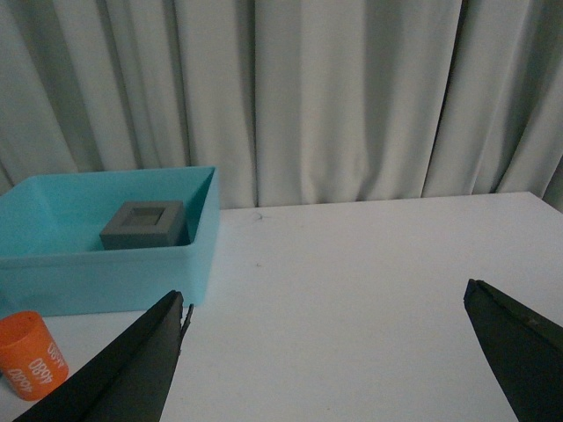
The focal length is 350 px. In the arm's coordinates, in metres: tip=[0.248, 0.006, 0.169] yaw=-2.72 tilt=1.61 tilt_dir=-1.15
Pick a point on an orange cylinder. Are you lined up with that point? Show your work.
Orange cylinder: at (34, 357)
Going straight down, the gripper lands: below the image
Offset right in the image ≈ -0.252 m
Offset up in the image ≈ 0.152 m
Image right, in the arm's axes = (cos(yaw), sin(yaw)) = (cos(-2.72), sin(-2.72)) = (-0.912, -0.409)
Image up, in the arm's axes = (-sin(yaw), cos(yaw)) = (0.409, -0.912)
Move = offset right × image right + offset up × image up = -0.252 × (-0.912, -0.409) + 0.152 × (0.409, -0.912) = (0.292, -0.036) m
Target = tip + move = (0.248, 0.006) + (0.292, -0.036) = (0.540, -0.030) m
Distance to move = √(0.292² + (-0.036)²) = 0.294 m
Lined up (within 0.02 m)? 0.294 ≥ 0.02, so no
